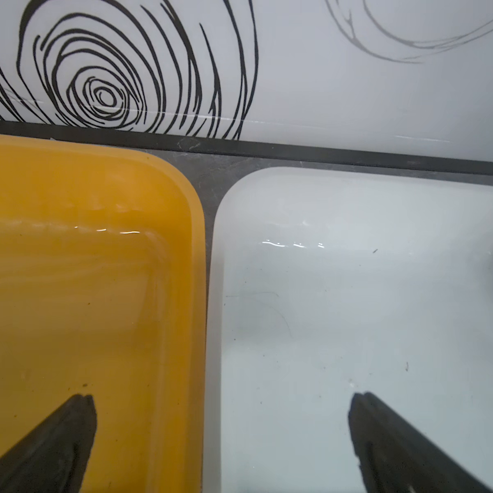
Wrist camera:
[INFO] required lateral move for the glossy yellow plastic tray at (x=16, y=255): left
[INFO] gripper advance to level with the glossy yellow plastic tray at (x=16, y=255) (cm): 12
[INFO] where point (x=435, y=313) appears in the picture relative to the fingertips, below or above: above
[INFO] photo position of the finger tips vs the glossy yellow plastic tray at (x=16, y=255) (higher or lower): lower
